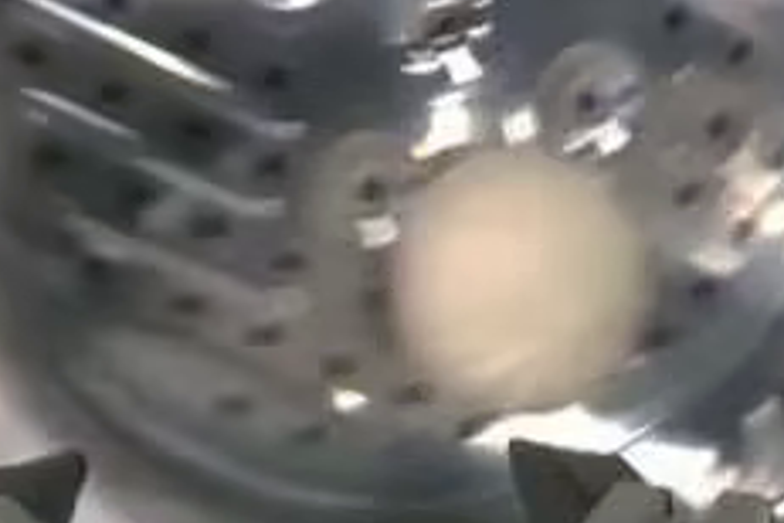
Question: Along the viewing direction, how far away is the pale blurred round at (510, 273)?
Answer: 29.2 cm

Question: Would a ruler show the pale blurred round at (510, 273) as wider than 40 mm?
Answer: Yes

